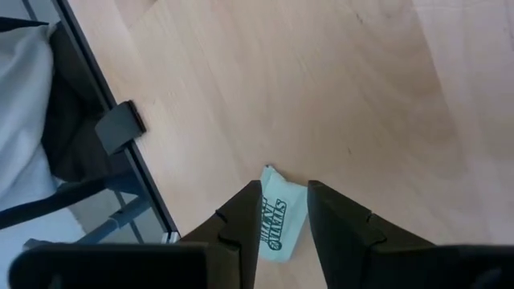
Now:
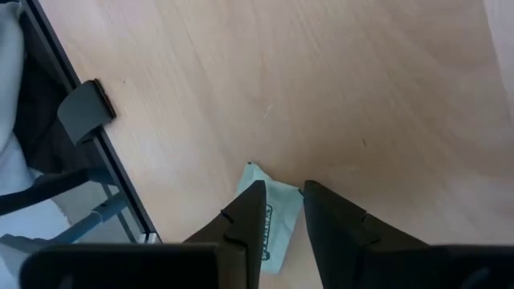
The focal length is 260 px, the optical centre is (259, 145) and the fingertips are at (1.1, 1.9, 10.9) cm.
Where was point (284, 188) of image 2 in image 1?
[295, 188]
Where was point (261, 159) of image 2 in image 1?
[274, 163]
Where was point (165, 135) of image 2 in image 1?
[188, 145]
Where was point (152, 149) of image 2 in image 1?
[176, 157]
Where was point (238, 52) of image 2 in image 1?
[249, 80]
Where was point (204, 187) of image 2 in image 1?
[220, 188]
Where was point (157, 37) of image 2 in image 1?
[183, 67]
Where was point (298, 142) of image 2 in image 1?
[300, 150]
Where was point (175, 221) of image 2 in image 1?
[195, 220]
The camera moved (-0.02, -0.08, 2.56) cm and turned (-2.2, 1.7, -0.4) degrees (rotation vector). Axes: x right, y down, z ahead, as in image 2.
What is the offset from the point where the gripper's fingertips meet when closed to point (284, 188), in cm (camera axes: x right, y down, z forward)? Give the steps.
In image 1: (295, 188)
Lens distortion: small
With the camera's turn undone = (295, 188) rotated by (2.2, -1.7, 0.4) degrees = (287, 178)
Parallax in y = 178 − 188 = -10 px
Pixels from centre = 178 − 145 = 33 px
Depth = (focal length × move down − pixels from centre × move ahead) ÷ parallax = (260 × (-0.08) − 33 × 2.56) ÷ (-10) = (-20.8 − 84.48) ÷ (-10) = -105.28 ÷ (-10) = 10.5 cm
Right of the camera = (x − centre x) × depth ÷ focal length = (284 − 259) × 10.5 ÷ 260 = 1.0 cm
Down from the camera = (y − centre y) × depth ÷ focal length = (188 − 145) × 10.5 ÷ 260 = 1.7 cm
Offset = (right, down, depth) − fingertips = (1.0, 1.7, 10.5) − (1.1, 1.9, 10.9) = (-0.1, -0.2, -0.4) cm
Between the fingers? yes
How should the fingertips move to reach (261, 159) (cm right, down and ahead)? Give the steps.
In image 1: (274, 163)
Lens distortion: small
With the camera's turn undone = (274, 163) rotated by (2.2, -1.7, 0.4) degrees = (266, 153)
Parallax in y = 153 − 159 = -6 px, too small to triangulate
Estimated depth ≈ 11.2 cm
Right of the camera = (x − centre x) × depth ÷ focal length = (261 − 259) × 11.2 ÷ 260 = 0.1 cm
Down from the camera = (y − centre y) × depth ÷ focal length = (159 − 145) × 11.2 ÷ 260 = 0.6 cm
Offset = (right, down, depth) − fingertips = (0.1, 0.6, 11.2) − (1.1, 1.9, 10.9) = (-1.0, -1.3, 0.3) cm
Between the fingers? maybe
